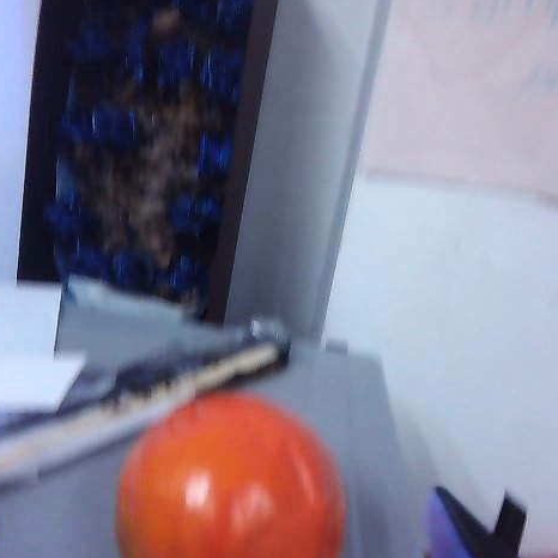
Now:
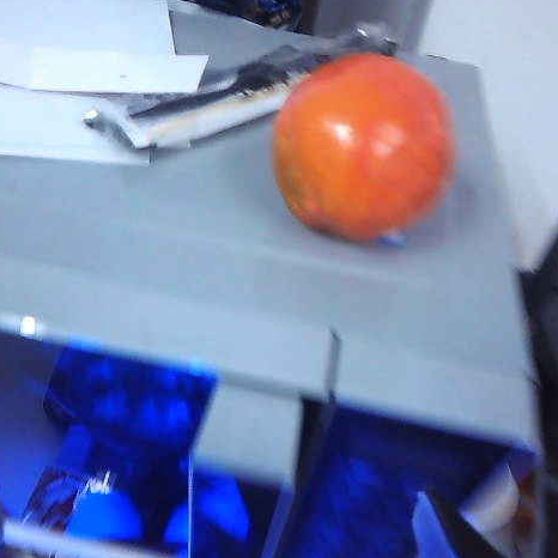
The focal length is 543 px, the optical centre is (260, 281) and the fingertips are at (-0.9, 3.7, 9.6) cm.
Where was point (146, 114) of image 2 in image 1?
out of view
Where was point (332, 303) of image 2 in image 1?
out of view
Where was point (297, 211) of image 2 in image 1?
out of view
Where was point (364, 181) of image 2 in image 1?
out of view
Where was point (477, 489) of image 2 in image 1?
out of view
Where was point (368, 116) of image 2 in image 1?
[226, 485]
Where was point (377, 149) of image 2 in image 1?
[237, 527]
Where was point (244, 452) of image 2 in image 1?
out of view
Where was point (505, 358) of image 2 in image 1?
out of view
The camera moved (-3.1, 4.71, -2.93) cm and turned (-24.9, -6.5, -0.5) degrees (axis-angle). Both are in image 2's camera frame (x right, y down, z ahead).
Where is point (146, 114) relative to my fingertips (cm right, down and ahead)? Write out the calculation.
Same point in image 1: out of view, so can't triangulate
Estimated depth ≈ 29.8 cm
Right of the camera = (x - centre x) * depth / focal length = (146 - 260) * 29.8 / 543 = -6.3 cm
Down from the camera = (y - centre y) * depth / focal length = (114 - 281) * 29.8 / 543 = -9.2 cm
From the fingertips = (right, down, depth) - fingertips = (-6.3, -9.2, 29.8) - (-0.9, 3.7, 9.6) = (-5.4, -12.9, 20.2) cm
If I closed now, would that point be between the fingertips? no
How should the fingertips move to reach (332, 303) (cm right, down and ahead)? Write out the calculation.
Same point in image 1: out of view, so can't triangulate
Estimated depth ≈ 22.7 cm
Right of the camera = (x - centre x) * depth / focal length = (332 - 260) * 22.7 / 543 = 3.0 cm
Down from the camera = (y - centre y) * depth / focal length = (303 - 281) * 22.7 / 543 = 0.9 cm
From the fingertips = (right, down, depth) - fingertips = (3.0, 0.9, 22.7) - (-0.9, 3.7, 9.6) = (3.9, -2.8, 13.1) cm
If I closed now, would that point be between the fingertips? no
